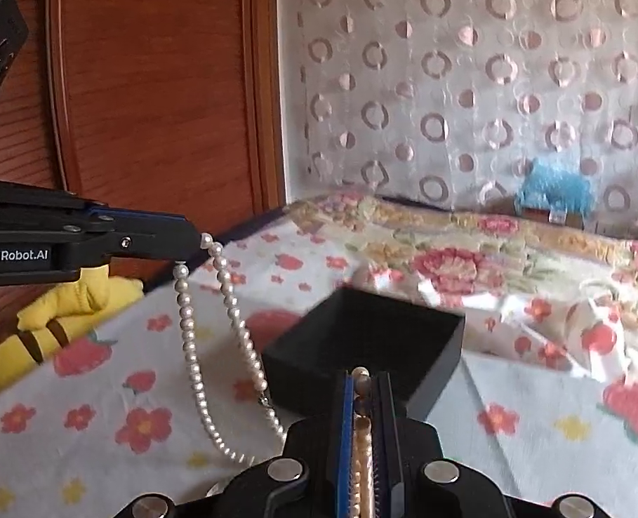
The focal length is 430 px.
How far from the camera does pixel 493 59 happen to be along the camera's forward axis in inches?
67.92

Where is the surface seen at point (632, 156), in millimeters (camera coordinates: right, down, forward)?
(1407, -493, 1547)

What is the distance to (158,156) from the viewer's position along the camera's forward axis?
107.5 centimetres

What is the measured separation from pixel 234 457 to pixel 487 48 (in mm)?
1995

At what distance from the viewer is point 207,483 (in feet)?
0.91

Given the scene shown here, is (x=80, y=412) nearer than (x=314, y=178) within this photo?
Yes

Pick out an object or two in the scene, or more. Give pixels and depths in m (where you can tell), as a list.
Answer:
- yellow plush toy [49, 326]: 0.626 m
- beige bead strand [361, 480]
- black box [365, 347]: 0.408 m
- pearl necklace [193, 361]

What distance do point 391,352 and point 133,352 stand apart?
272 millimetres

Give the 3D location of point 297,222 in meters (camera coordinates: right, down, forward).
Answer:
(-0.068, -0.115, 1.345)

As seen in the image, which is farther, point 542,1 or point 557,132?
point 557,132

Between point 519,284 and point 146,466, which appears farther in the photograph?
point 519,284

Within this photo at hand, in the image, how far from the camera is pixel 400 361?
1.264ft

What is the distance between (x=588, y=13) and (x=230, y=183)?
1.68 meters

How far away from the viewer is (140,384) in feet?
1.25

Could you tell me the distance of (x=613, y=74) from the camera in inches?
57.60

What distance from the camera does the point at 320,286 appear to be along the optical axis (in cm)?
106.1

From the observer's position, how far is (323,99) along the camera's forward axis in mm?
2223

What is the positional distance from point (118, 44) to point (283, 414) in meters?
0.95
